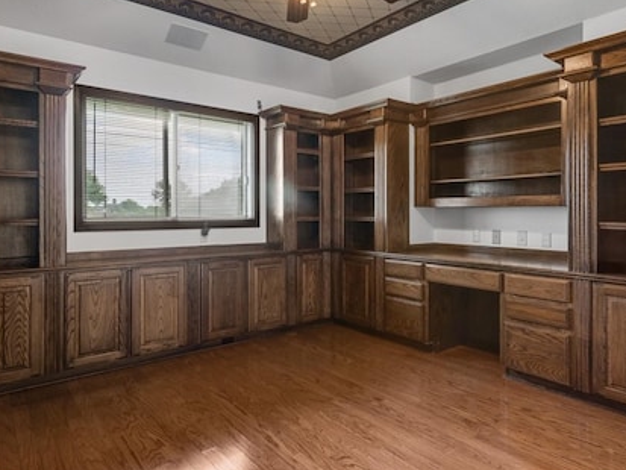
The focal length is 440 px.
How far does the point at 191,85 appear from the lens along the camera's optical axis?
431cm

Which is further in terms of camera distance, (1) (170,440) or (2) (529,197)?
(2) (529,197)

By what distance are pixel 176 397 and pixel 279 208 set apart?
219 cm

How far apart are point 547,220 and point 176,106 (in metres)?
3.56

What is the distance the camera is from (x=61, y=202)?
334 cm

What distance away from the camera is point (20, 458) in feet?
7.88

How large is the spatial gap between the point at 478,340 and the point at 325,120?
2765 mm

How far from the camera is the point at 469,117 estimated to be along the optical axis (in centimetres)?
405

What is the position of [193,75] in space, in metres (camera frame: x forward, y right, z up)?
(4.31, -1.18, 1.58)

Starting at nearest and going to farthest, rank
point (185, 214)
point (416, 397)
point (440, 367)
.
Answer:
point (416, 397)
point (440, 367)
point (185, 214)

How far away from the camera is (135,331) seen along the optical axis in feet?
12.1

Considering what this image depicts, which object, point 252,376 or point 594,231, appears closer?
point 594,231

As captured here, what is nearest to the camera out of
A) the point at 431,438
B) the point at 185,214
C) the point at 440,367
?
the point at 431,438

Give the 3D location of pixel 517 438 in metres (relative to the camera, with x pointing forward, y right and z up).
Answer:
(2.54, 1.15, -1.13)

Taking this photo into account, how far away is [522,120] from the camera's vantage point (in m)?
3.98

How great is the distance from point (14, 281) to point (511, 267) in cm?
356

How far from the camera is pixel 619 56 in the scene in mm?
2748

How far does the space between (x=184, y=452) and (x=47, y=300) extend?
5.41ft

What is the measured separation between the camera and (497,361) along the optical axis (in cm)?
380

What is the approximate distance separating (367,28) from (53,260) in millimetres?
3320

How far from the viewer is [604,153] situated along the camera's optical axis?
2.97 m

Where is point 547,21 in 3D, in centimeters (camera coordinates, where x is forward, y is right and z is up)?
(326, 180, 163)

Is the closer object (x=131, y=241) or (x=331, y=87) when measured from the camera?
(x=131, y=241)
